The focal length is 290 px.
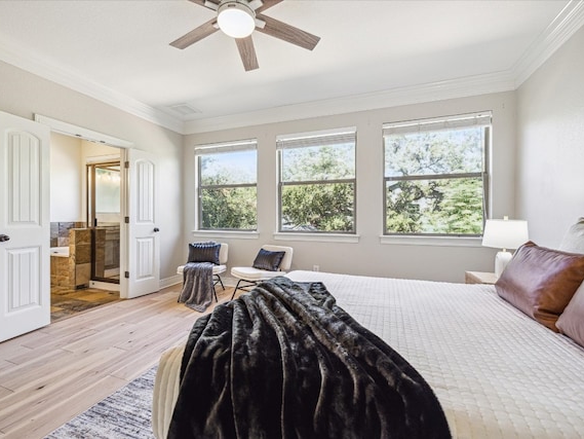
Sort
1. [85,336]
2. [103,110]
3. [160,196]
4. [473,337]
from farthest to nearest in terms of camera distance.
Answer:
[160,196] > [103,110] > [85,336] > [473,337]

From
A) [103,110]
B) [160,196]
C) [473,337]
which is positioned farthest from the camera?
[160,196]

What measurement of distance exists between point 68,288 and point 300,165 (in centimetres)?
403

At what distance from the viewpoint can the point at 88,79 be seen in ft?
10.5

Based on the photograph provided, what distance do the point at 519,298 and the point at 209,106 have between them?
13.2 feet

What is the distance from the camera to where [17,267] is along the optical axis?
2.59m

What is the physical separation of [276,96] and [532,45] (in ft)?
8.59

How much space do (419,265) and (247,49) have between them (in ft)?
9.73

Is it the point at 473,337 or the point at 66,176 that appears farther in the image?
the point at 66,176

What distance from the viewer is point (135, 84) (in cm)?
338

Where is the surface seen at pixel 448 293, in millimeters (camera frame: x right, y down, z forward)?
(982, 466, 1829)

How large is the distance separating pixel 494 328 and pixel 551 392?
1.59ft

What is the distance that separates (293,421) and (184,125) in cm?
483

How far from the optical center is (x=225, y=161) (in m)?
4.58

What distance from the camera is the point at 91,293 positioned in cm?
415

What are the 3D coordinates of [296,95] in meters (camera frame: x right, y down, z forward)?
(0.05, -1.61, 3.71)

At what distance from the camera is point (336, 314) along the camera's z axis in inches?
48.9

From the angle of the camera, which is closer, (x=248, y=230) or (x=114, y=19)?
(x=114, y=19)

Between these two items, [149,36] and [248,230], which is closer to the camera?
[149,36]

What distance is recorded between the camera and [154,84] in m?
3.39

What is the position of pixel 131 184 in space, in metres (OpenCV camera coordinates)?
(-2.18, -0.47, 3.82)

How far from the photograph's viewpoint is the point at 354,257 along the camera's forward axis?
149 inches

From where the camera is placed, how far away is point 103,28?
7.67 ft
